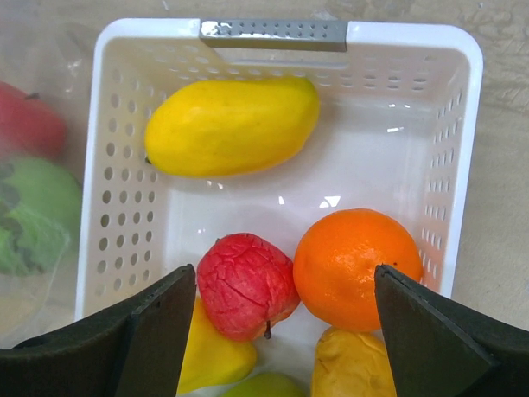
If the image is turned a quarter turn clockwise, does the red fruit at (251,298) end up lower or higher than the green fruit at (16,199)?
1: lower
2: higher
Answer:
1
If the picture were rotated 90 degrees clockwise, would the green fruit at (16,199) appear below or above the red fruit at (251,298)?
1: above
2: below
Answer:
1
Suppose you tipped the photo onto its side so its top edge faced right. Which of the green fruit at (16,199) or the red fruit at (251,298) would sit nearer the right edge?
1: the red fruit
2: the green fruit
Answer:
2
